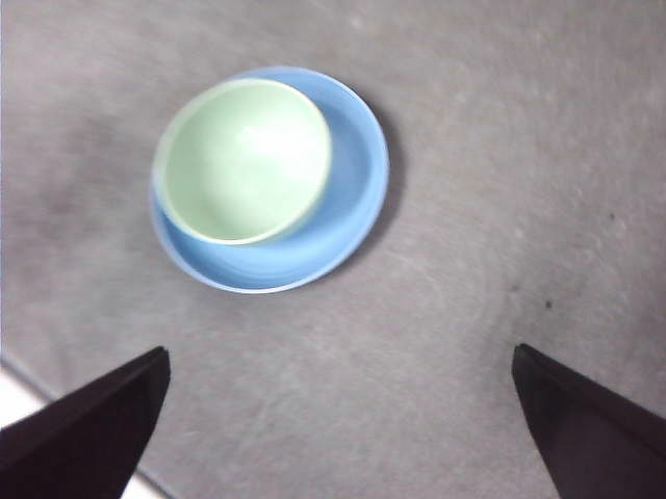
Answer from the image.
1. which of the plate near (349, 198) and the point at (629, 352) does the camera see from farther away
The plate near (349, 198)
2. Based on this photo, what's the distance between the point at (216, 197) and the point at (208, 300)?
86 millimeters
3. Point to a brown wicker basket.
Not in view
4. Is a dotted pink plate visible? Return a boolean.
False
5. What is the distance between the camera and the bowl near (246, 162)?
403 millimeters
